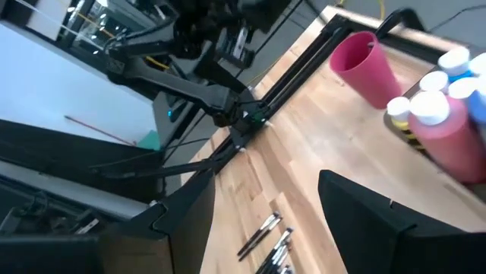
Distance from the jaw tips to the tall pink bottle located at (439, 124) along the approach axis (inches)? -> 5.1 inches.
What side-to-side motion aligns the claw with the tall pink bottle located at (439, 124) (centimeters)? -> Right by 17.4 centimeters.
